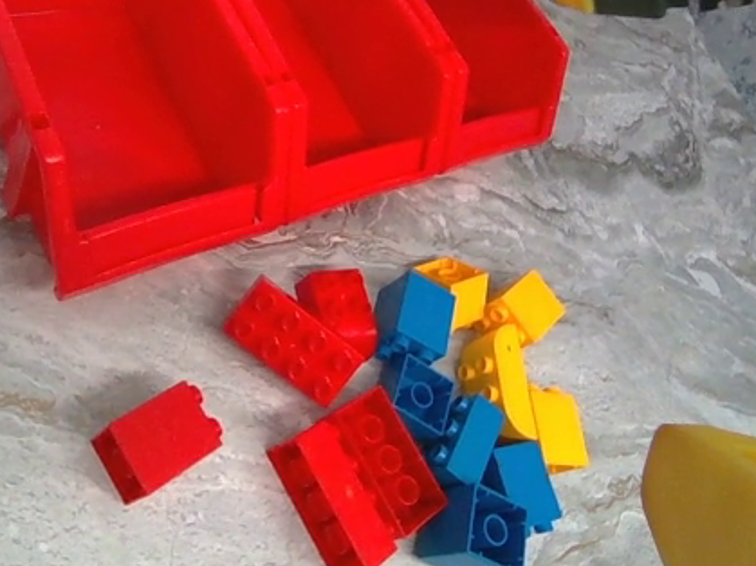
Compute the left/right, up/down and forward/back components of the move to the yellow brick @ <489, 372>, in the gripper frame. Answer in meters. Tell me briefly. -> Move 0.112 m right, 0.176 m down and 0.239 m forward.
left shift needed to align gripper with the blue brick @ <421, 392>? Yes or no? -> no
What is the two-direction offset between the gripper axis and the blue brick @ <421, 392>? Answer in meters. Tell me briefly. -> Go 0.072 m right and 0.175 m down.
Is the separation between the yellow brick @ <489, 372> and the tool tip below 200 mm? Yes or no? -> no
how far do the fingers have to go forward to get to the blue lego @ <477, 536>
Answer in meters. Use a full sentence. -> Along the gripper's pointing direction, the blue lego @ <477, 536> lies ahead of the fingertips by 0.156 m.
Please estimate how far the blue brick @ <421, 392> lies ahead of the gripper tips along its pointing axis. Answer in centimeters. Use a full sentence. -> Along where the gripper points, the separation between its tips and the blue brick @ <421, 392> is 22.1 cm.
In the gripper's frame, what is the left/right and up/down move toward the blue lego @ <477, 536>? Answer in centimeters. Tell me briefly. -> Move 8.9 cm right and 20.4 cm down.
